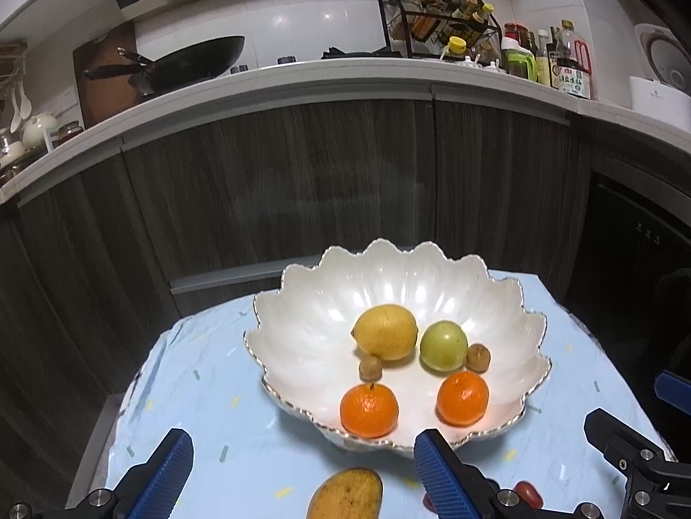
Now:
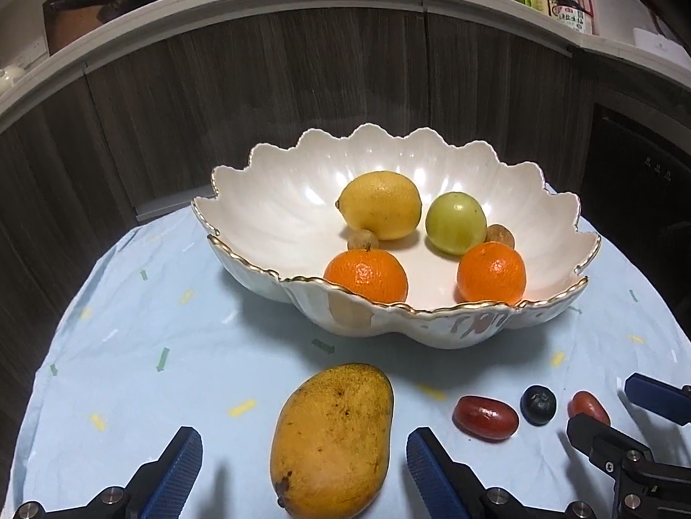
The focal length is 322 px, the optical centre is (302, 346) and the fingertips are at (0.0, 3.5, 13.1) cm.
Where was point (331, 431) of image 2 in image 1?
[341, 514]
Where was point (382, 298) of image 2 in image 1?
[378, 428]
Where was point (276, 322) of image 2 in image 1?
[305, 429]
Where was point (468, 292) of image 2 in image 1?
[444, 412]
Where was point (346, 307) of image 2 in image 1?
[352, 442]
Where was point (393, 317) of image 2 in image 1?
[382, 448]
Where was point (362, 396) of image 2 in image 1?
[361, 491]
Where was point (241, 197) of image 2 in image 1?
[278, 320]
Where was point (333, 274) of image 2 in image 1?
[347, 407]
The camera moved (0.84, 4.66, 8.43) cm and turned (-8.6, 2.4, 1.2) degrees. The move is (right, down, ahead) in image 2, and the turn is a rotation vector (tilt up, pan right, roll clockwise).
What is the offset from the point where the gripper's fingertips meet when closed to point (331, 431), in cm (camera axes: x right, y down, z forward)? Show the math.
In image 1: (341, 514)
Lens distortion: too large to triangulate
Estimated depth: about 11.6 cm
Right of the camera = (x - centre x) * depth / focal length = (331 - 302) * 11.6 / 322 = 1.0 cm
Down from the camera = (y - centre y) * depth / focal length = (431 - 346) * 11.6 / 322 = 3.1 cm
From the fingertips = (right, down, depth) - fingertips = (1.0, 3.1, 11.6) - (0.0, 3.5, 13.1) = (1.0, -0.4, -1.5) cm
Would the fingertips close on that exact spot? yes
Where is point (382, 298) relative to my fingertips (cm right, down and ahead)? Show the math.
In image 1: (378, 428)
Lens distortion: too large to triangulate
Estimated depth: about 15.8 cm
Right of the camera = (x - centre x) * depth / focal length = (382 - 302) * 15.8 / 322 = 3.9 cm
Down from the camera = (y - centre y) * depth / focal length = (298 - 346) * 15.8 / 322 = -2.4 cm
From the fingertips = (right, down, depth) - fingertips = (3.9, -2.4, 15.8) - (0.0, 3.5, 13.1) = (3.9, -5.9, 2.7) cm
Would the fingertips close on that exact spot? no
